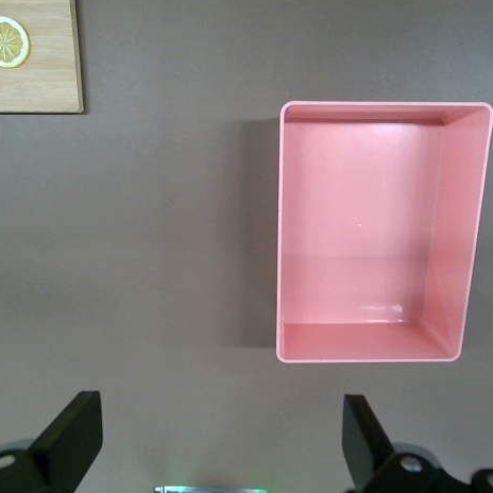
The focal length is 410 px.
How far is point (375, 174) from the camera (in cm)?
56.7
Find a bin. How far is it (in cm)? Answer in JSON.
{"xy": [384, 106], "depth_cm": 47.4}
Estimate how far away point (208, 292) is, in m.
0.611
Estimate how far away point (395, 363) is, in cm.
64.2
